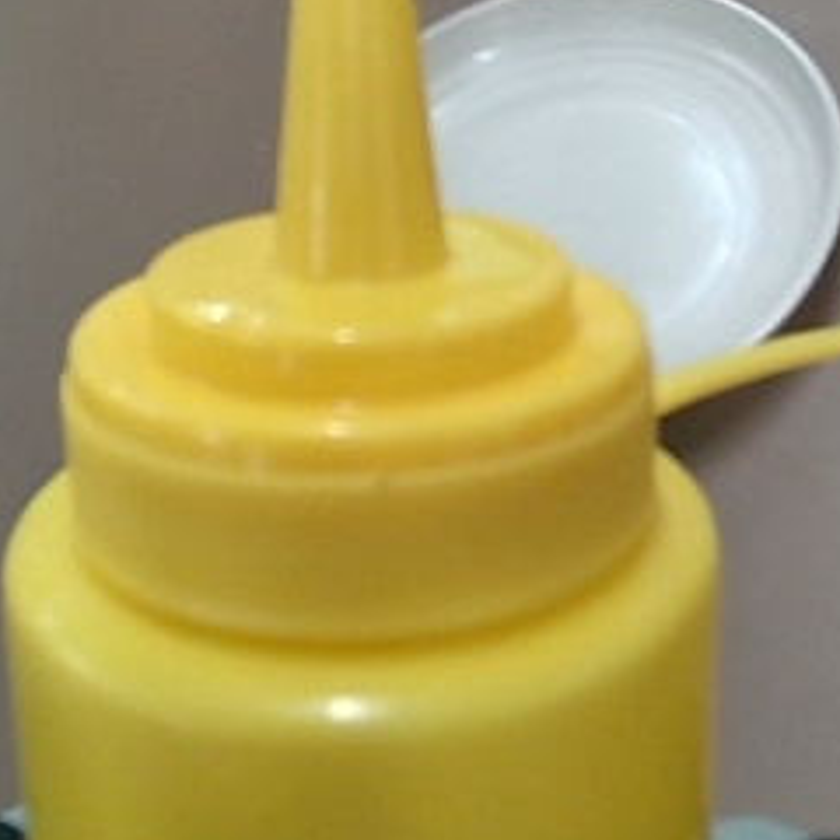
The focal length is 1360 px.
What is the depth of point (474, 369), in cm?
8.5
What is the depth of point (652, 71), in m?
0.516
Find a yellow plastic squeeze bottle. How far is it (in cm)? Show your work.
Pixel: (365, 568)
Opposite edges: (68, 437), (656, 437)
Size in the image = 656 - 68 = 588 px
Real size ≈ 3.8 cm
Depth = focal length · real size / size in the image = 1360 · 3.8 / 588 = 8.8 cm
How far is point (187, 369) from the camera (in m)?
0.086
